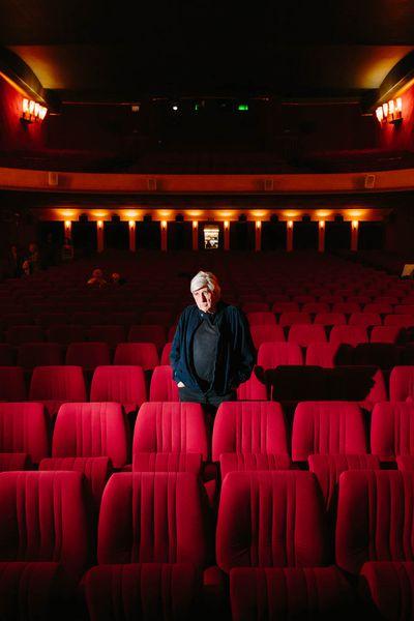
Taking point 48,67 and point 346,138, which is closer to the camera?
point 48,67

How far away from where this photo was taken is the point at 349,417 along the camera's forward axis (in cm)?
340

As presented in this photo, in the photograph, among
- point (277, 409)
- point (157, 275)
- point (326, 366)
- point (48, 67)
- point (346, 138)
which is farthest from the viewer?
point (346, 138)

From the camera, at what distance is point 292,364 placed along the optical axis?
5086 millimetres

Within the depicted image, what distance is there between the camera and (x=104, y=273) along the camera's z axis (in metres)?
14.5

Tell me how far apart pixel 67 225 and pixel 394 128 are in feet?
44.8

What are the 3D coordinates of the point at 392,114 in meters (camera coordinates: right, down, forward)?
(6.97, -7.36, 18.81)

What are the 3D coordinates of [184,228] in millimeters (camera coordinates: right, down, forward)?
(-982, -3632, 22141)

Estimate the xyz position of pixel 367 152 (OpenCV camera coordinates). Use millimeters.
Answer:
(6543, -6416, 20391)

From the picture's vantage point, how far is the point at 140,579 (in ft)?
6.16

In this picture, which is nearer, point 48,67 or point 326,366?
point 326,366

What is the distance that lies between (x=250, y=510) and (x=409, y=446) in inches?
62.3

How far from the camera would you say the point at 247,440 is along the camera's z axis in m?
3.35

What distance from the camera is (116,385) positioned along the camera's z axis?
4398mm

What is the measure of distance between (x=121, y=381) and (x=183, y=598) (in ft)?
8.83

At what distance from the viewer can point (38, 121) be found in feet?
66.9

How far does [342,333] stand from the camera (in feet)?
20.3

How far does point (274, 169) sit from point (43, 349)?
16927 millimetres

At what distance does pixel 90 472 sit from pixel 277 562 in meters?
1.10

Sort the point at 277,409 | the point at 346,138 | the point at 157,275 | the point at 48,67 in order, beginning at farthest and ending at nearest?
the point at 346,138 → the point at 48,67 → the point at 157,275 → the point at 277,409

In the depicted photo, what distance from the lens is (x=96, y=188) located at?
19891 mm

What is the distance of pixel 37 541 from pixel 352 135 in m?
23.5

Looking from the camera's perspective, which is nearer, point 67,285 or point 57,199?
point 67,285
